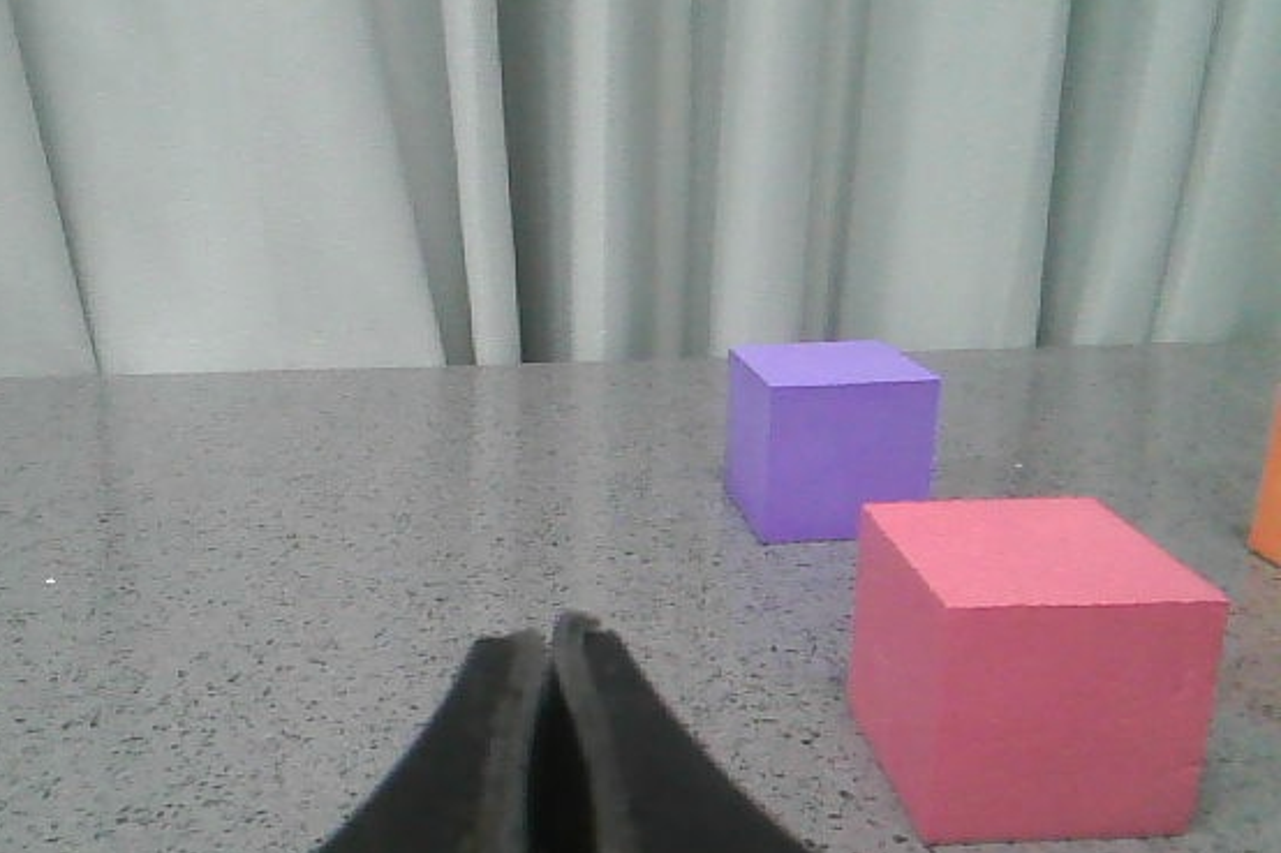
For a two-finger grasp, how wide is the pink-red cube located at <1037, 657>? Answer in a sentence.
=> The span of the pink-red cube located at <1037, 657> from edge to edge is 3.3 in.
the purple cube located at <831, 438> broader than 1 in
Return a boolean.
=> True
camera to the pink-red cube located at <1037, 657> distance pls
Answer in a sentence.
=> Along the camera's viewing axis, the pink-red cube located at <1037, 657> is 9.4 in out.
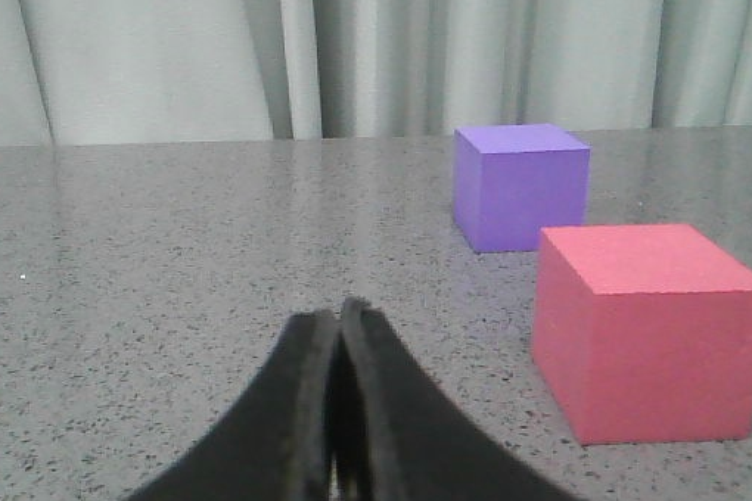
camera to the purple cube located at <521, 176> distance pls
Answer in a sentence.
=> Along the camera's viewing axis, the purple cube located at <521, 176> is 15.6 in out.
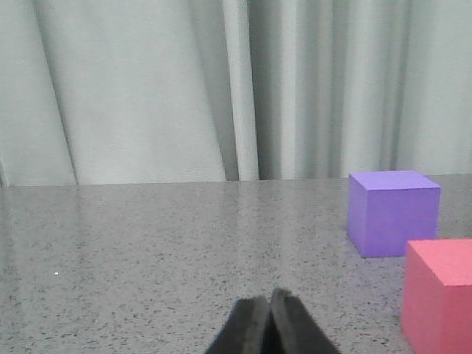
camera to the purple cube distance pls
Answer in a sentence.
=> Along the camera's viewing axis, the purple cube is 15.6 in out.
